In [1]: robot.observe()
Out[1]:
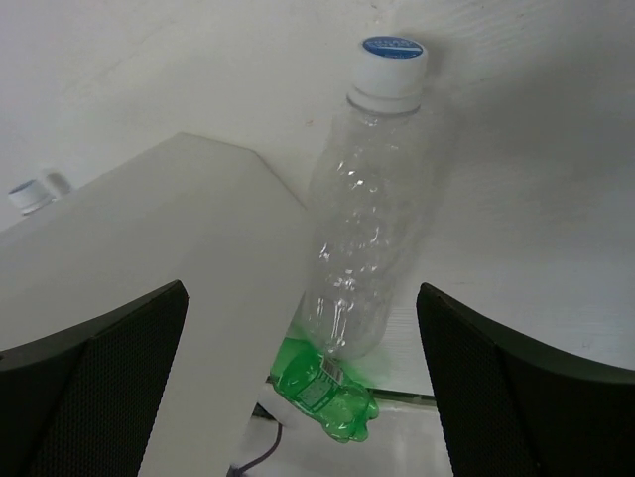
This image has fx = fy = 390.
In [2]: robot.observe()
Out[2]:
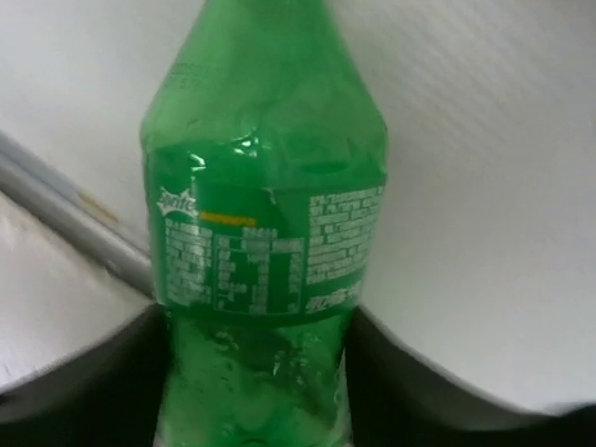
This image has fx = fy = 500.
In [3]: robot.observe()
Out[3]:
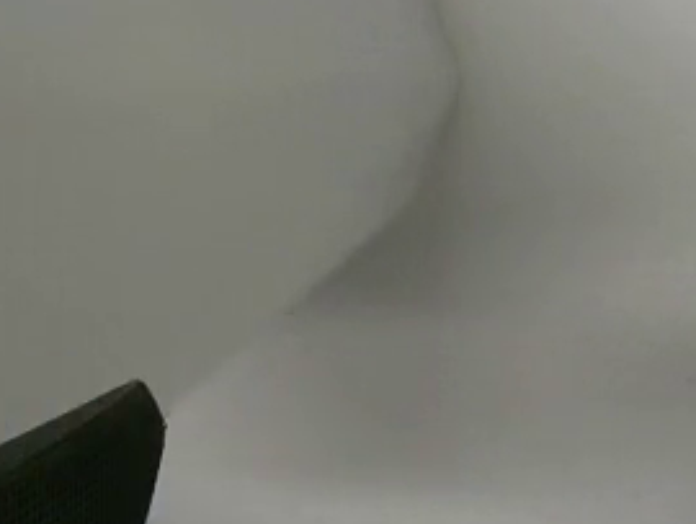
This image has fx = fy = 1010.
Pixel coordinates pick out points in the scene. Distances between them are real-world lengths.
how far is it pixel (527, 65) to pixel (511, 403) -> ~15 centimetres
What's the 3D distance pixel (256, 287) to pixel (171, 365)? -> I'd say 4 centimetres.
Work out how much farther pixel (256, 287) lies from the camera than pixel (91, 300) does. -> Something like 7 centimetres.
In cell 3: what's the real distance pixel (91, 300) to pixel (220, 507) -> It comes to 37 centimetres.
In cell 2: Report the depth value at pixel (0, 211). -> It's 17 centimetres away.
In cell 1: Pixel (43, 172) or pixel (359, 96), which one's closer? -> Looks like pixel (359, 96).
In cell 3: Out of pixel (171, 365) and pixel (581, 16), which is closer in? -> Pixel (171, 365) is in front.
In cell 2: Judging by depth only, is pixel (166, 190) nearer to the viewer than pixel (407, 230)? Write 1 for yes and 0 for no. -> 1
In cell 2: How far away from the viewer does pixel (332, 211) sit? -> Depth: 11 centimetres.
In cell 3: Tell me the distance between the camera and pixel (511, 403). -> Around 46 centimetres.
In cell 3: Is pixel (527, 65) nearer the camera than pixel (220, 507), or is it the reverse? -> Pixel (527, 65), by the look of it.
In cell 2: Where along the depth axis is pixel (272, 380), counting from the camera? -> It's roughly 12 centimetres from the lens.
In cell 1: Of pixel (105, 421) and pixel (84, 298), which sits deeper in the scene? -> It's pixel (84, 298).
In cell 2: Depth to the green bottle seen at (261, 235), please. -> It's 10 centimetres away.
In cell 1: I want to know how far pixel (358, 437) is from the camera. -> 41 centimetres.
